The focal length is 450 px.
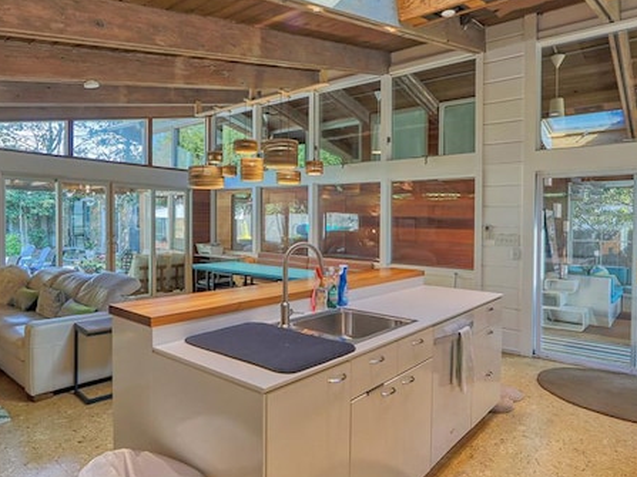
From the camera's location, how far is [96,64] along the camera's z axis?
3779 mm

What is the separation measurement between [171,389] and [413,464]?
4.29ft

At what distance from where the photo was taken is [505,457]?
284cm

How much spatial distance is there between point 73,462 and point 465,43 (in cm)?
490

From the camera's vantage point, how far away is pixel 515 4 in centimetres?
439

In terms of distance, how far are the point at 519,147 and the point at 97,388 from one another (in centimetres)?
474

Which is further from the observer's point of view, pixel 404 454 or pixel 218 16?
pixel 218 16

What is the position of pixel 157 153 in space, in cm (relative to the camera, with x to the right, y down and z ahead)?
(-304, -160, 823)

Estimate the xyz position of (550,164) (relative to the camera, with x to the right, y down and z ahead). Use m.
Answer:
(2.33, -0.75, 4.70)

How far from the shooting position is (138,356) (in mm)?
1923

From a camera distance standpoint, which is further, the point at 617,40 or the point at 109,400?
the point at 617,40

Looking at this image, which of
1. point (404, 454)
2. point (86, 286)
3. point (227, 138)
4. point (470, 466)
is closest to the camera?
point (404, 454)

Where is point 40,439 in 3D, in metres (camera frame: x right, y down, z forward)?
(-1.84, 1.33, 2.82)

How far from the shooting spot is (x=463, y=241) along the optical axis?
5381mm

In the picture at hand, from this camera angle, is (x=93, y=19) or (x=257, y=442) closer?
(x=257, y=442)

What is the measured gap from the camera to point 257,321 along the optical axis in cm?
233

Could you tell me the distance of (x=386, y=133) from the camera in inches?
233

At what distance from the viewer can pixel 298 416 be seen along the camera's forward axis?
1543 millimetres

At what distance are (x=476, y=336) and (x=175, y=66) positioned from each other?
3.53m

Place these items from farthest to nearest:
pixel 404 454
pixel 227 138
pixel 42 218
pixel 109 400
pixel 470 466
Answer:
pixel 227 138 > pixel 42 218 > pixel 109 400 > pixel 470 466 > pixel 404 454

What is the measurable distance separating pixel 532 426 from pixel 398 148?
367 cm

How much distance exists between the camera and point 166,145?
839 centimetres

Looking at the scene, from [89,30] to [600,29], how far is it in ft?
14.6
